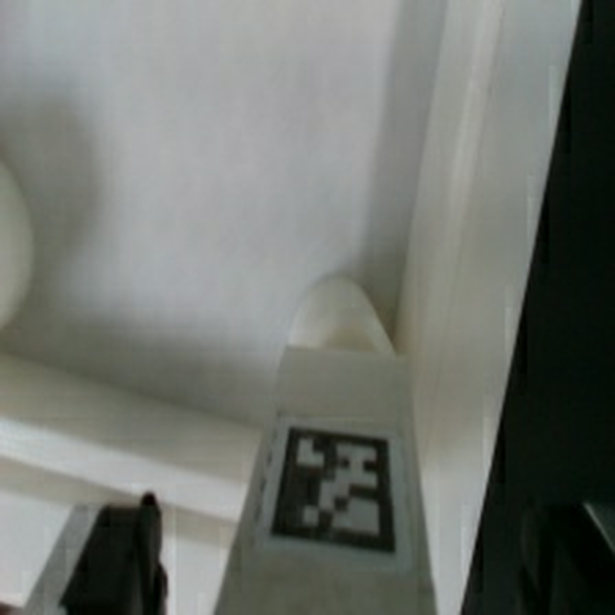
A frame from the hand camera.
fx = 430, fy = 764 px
Question: How far apart are pixel x=152, y=426 and pixel x=100, y=59 in real space, point to point? Answer in a sentence.
Answer: The segment joining pixel x=152, y=426 and pixel x=100, y=59 has a length of 6.4 cm.

Question: How far from the camera would you say pixel x=28, y=166 is? Answer in a sentence.
Answer: The photo places pixel x=28, y=166 at a depth of 13.3 cm.

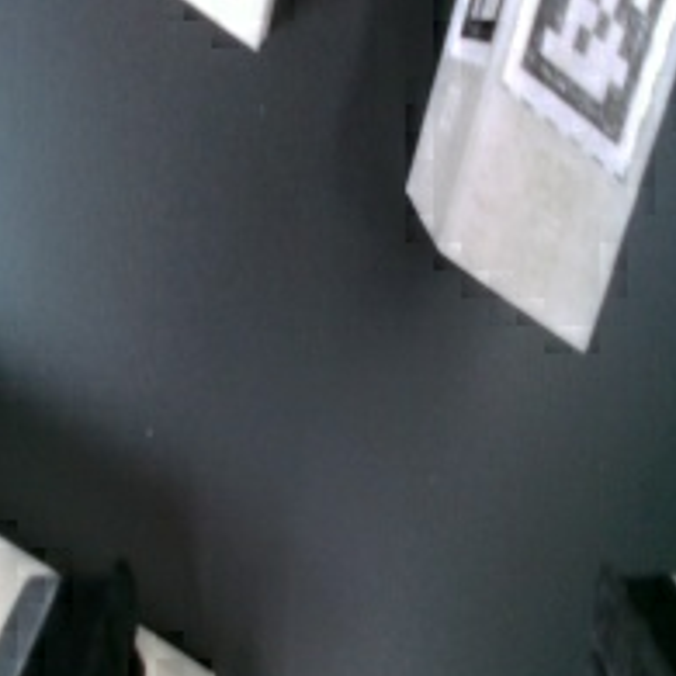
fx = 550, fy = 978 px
Question: How far apart are pixel x=296, y=580 and pixel x=618, y=507 in real space, point to point? Answer in a sentence.
Answer: The segment joining pixel x=296, y=580 and pixel x=618, y=507 has a length of 8.4 cm.

Question: How far from the camera would you say pixel x=296, y=102 is? Answer in a sentence.
Answer: The photo places pixel x=296, y=102 at a depth of 11.9 cm.

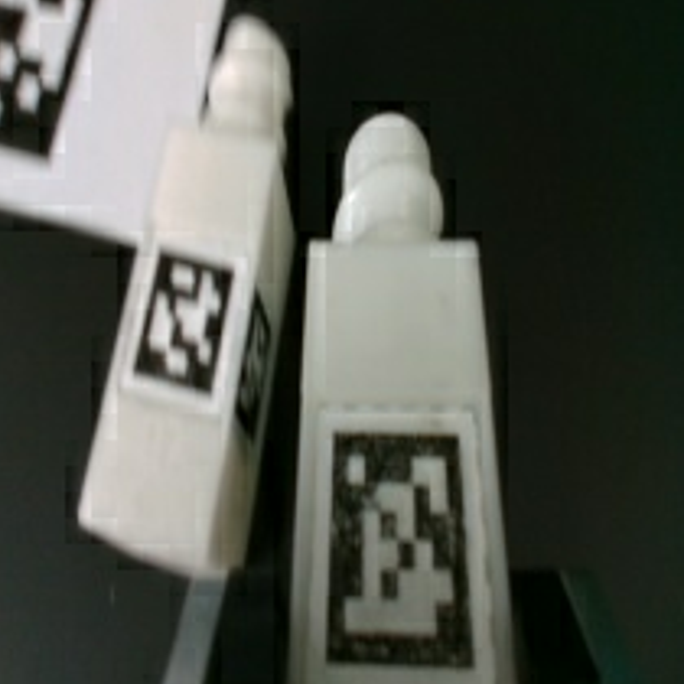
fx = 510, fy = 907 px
Question: How far apart are pixel x=258, y=532 and pixel x=21, y=356 in real space, point to point? Answer in a sentence.
Answer: The segment joining pixel x=258, y=532 and pixel x=21, y=356 has a length of 8.1 cm.

Question: How far from the camera would you say pixel x=232, y=66 is? Answer in a sentence.
Answer: The photo places pixel x=232, y=66 at a depth of 14.5 cm.

